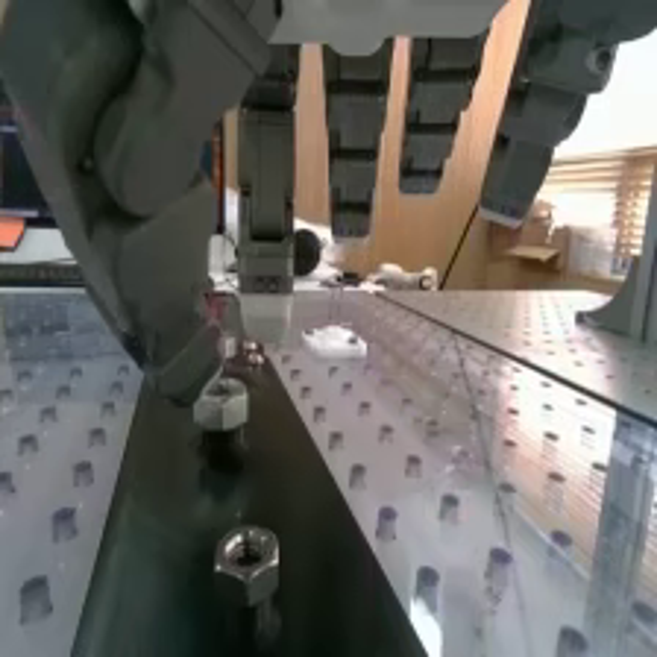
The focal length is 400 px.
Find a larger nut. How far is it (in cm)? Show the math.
Pixel: (247, 558)
Opposite edges: (215, 566), (277, 566)
Size in the image = 277 − 215 = 62 px
True size ≈ 1.2 cm
Depth = focal length × true size ÷ size in the image = 400 × 1.2 ÷ 62 = 7.7 cm
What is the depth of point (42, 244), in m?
1.110
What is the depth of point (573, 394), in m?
0.240
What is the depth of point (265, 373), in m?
0.219
